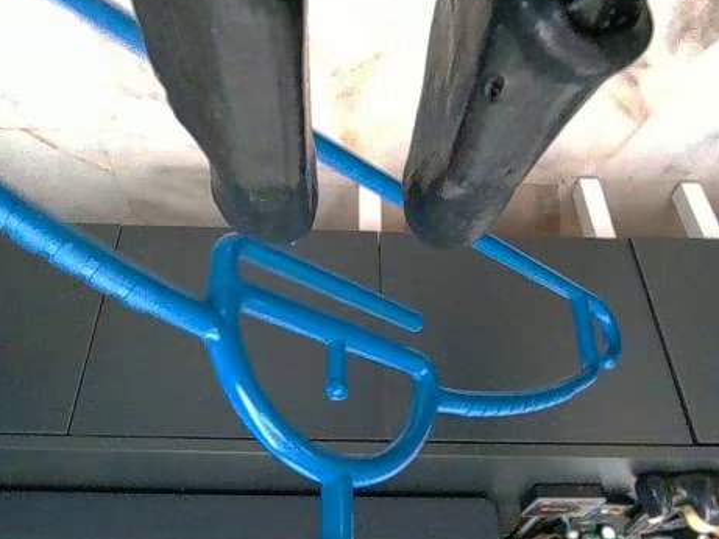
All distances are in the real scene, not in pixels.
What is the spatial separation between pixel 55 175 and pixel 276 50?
118.9cm

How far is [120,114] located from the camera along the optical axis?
1.006 meters

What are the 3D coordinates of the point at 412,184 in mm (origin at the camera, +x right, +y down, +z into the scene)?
(8, -13, 99)

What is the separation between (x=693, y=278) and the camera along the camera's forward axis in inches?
35.02

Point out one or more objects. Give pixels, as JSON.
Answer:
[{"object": "blue hanger", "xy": [315, 354]}]

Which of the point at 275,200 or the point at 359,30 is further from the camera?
the point at 359,30

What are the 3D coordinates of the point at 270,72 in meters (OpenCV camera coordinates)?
(-0.009, -0.020, 0.062)

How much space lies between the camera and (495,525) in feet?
2.670

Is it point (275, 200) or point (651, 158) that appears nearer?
point (275, 200)

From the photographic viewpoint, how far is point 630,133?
1.066 m

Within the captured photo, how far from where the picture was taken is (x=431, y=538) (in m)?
0.800

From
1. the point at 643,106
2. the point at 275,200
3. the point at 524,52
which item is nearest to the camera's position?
the point at 524,52

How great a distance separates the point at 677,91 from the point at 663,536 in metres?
0.710

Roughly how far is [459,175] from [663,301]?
2.899ft

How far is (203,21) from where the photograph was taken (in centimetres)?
5.9

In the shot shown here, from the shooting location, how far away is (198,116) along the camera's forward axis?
0.221ft

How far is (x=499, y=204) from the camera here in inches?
3.41

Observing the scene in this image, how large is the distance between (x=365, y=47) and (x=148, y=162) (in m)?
0.438
